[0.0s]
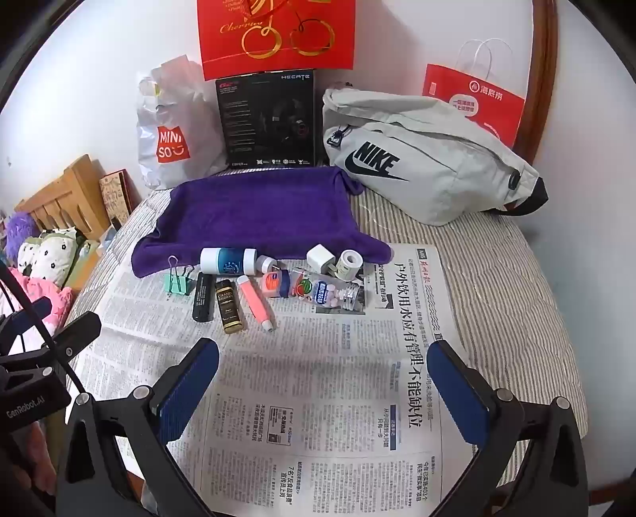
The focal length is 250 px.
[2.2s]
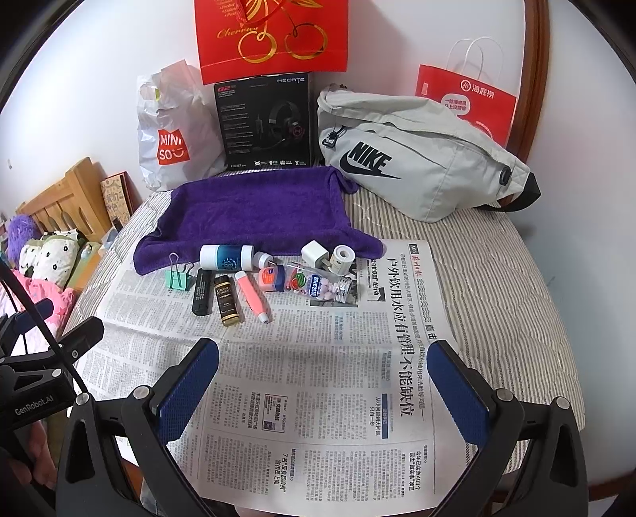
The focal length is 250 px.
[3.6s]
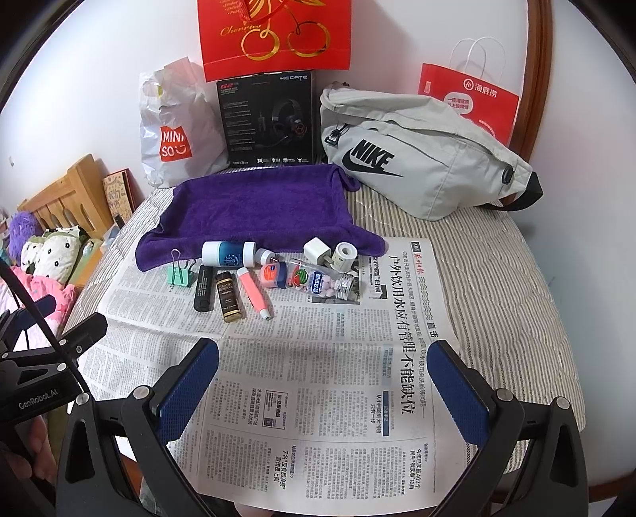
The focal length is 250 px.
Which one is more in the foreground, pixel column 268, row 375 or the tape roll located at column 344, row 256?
Pixel column 268, row 375

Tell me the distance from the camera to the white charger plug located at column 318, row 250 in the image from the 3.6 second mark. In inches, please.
Approx. 12.8 inches

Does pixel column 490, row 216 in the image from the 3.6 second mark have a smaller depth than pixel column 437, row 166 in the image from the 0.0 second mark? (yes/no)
No

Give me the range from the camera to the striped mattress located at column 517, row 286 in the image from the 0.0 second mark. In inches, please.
Approx. 12.3 inches

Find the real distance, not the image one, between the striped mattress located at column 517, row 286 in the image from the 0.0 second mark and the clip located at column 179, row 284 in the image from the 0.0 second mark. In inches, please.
Approx. 20.6 inches

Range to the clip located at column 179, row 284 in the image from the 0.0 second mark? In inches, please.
Approx. 11.8 inches

